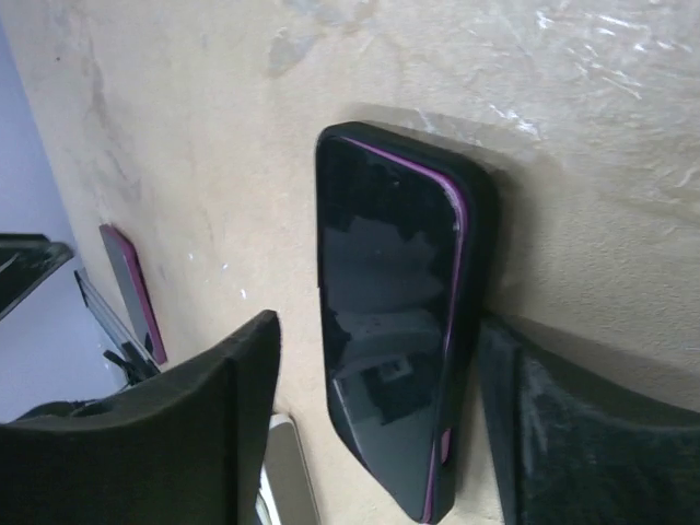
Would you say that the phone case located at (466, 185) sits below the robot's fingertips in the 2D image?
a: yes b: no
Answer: b
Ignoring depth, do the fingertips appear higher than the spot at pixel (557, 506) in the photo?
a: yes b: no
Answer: a
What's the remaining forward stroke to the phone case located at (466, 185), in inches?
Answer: 0.5 in
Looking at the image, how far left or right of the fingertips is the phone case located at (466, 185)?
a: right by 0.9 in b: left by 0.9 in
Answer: a
